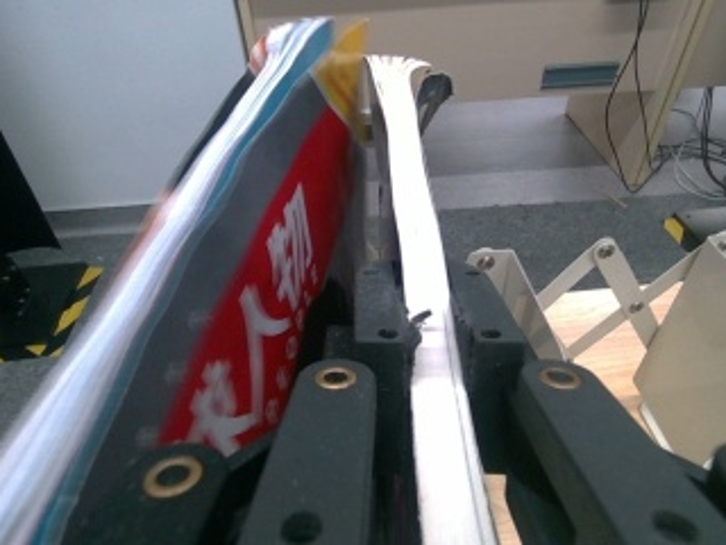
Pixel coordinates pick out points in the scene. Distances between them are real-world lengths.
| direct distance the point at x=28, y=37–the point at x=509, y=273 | 1.51m |
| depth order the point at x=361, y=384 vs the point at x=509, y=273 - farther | the point at x=509, y=273 |
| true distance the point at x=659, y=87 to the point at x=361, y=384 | 1.72m |
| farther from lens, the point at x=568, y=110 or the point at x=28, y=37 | the point at x=568, y=110 |
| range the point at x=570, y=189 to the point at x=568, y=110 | 0.53m |
